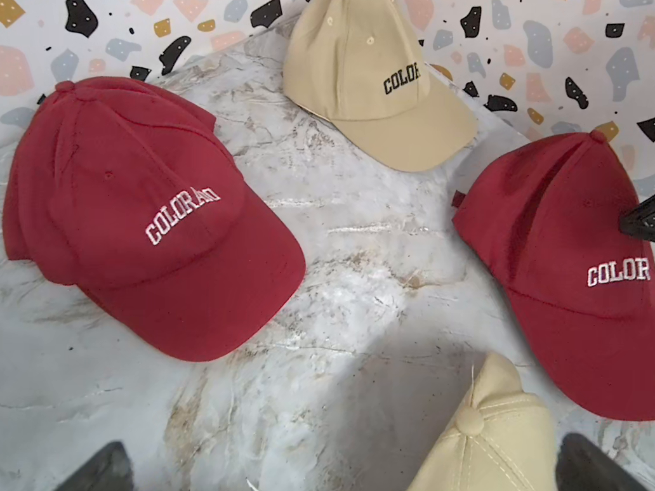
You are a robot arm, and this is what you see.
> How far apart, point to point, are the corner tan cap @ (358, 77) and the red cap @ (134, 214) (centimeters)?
28.4cm
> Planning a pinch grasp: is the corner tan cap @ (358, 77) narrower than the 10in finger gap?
yes
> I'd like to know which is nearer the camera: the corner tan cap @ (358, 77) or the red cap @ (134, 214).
the red cap
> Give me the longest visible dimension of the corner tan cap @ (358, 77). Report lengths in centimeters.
22.3cm
